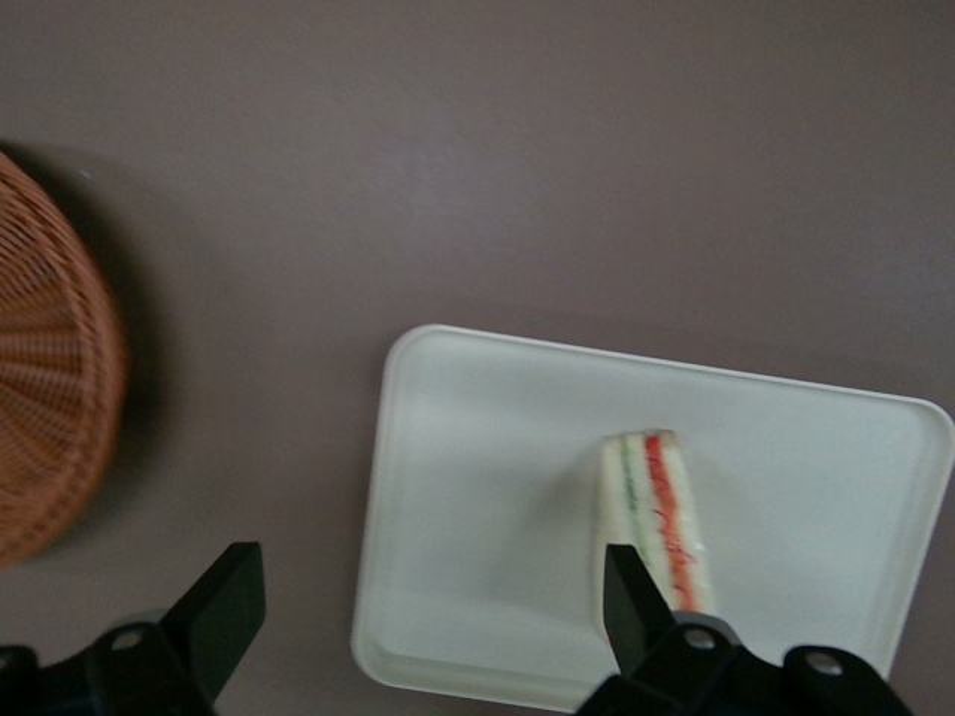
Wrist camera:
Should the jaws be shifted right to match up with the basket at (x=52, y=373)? no
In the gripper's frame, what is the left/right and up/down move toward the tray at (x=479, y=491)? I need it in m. right 0.012, then down 0.073
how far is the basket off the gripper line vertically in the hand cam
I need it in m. up 0.011
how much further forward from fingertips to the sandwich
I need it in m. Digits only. 0.183
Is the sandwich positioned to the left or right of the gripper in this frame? right
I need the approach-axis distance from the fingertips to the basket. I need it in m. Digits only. 0.220
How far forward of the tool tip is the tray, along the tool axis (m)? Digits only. 0.226
